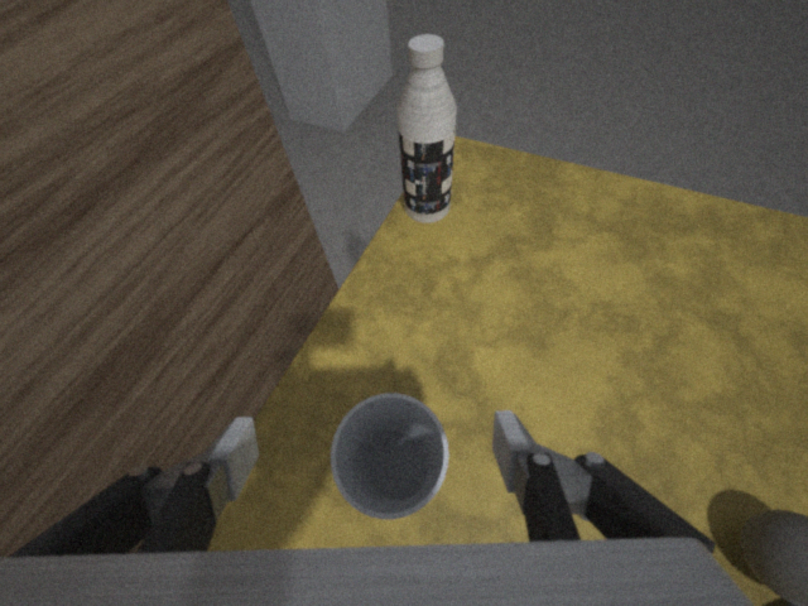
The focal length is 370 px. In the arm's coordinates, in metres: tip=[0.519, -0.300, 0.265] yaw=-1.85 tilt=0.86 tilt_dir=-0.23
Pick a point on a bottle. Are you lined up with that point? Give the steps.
Bottle: pixel (427, 133)
Spot straight below the gripper: (406, 485)
Gap right in the picture: about 0.036 m
Gap up in the picture: about 0.295 m
Picture right, in the arm's axes = (cos(yaw), sin(yaw)) = (cos(-1.85), sin(-1.85)) = (-0.276, -0.961)
Picture up, in the arm's axes = (-sin(yaw), cos(yaw)) = (0.961, -0.276)
Move = gap right * picture right + gap up * picture up = 0.036 * (-0.276, -0.961) + 0.295 * (0.961, -0.276) = (0.274, -0.116) m
New position = tip + move = (0.519, -0.300) + (0.274, -0.116) = (0.793, -0.416) m
Distance to move = sqrt(0.274^2 + (-0.116)^2) = 0.298 m
Lined up (within 0.02 m)? 0.298 >= 0.02, so no
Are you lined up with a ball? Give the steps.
Ball: pixel (778, 552)
Spot straight below the gripper: (406, 485)
Gap right in the picture: about 0.242 m
Gap up in the picture: about -0.050 m
Picture right, in the arm's axes = (cos(yaw), sin(yaw)) = (cos(-1.85), sin(-1.85)) = (-0.276, -0.961)
Picture up, in the arm's axes = (-sin(yaw), cos(yaw)) = (0.961, -0.276)
Move = gap right * picture right + gap up * picture up = 0.242 * (-0.276, -0.961) + (-0.050) * (0.961, -0.276) = (-0.115, -0.219) m
New position = tip + move = (0.519, -0.300) + (-0.115, -0.219) = (0.404, -0.519) m
Distance to move = sqrt((-0.115)^2 + (-0.219)^2) = 0.247 m
Lined up (within 0.02 m)? 0.247 >= 0.02, so no
